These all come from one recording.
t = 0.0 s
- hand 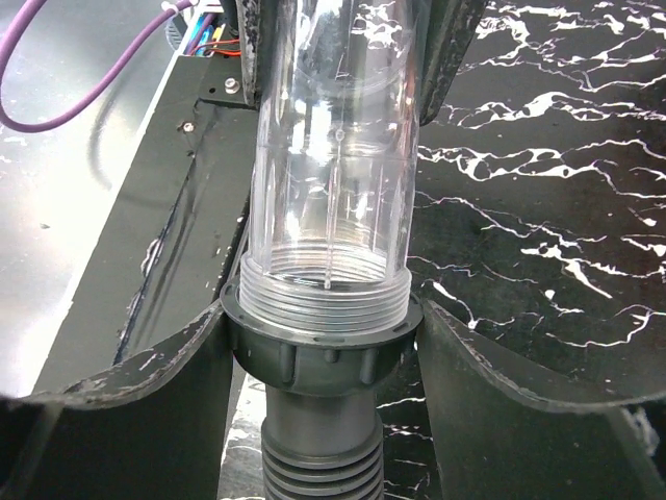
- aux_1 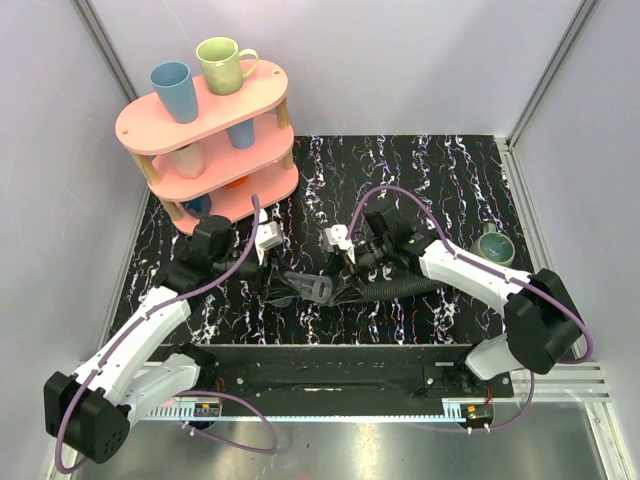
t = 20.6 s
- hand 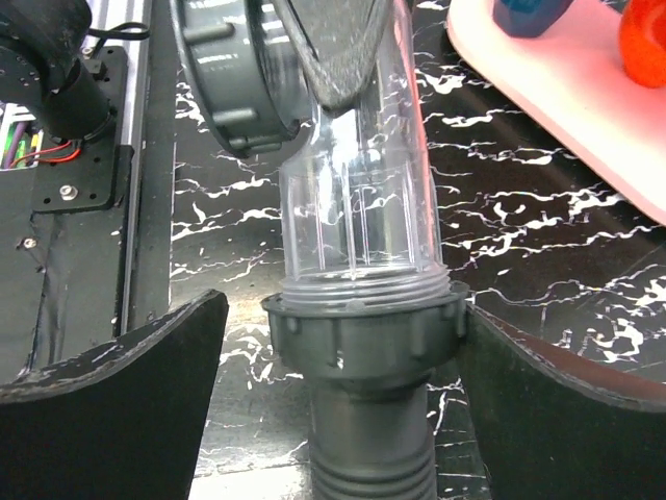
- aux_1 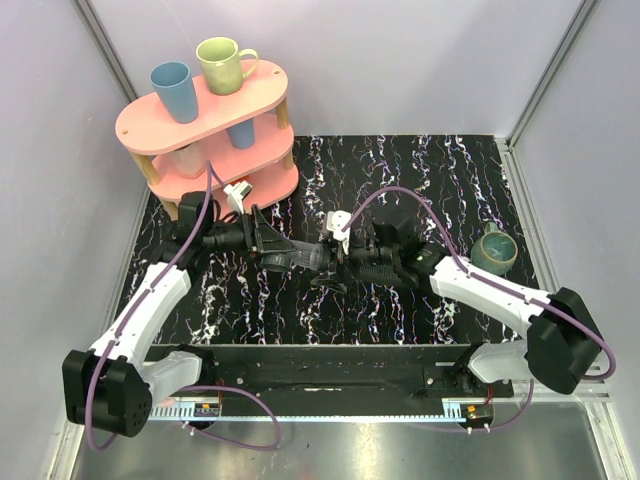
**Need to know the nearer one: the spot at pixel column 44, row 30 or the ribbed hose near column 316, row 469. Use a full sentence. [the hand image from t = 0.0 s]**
Comparing the spot at pixel column 44, row 30 and the ribbed hose near column 316, row 469, the smaller distance from the camera belongs to the ribbed hose near column 316, row 469.

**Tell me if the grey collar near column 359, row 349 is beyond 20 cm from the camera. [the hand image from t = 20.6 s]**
Nope.

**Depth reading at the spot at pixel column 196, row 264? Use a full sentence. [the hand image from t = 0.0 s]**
The range from the camera to the spot at pixel column 196, row 264 is 32.8 cm.

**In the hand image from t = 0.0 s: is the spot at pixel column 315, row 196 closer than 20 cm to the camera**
Yep.

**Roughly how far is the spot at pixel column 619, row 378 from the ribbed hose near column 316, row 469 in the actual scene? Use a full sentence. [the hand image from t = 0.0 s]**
The distance of the spot at pixel column 619, row 378 from the ribbed hose near column 316, row 469 is about 22.8 cm.

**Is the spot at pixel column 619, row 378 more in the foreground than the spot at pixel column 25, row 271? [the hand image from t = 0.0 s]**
Yep.

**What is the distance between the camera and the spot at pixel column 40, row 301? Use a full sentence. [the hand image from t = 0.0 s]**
The estimated depth of the spot at pixel column 40, row 301 from the camera is 33.5 cm.

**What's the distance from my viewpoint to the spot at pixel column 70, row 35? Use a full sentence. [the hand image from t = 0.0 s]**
The spot at pixel column 70, row 35 has a depth from the camera of 43.6 cm.

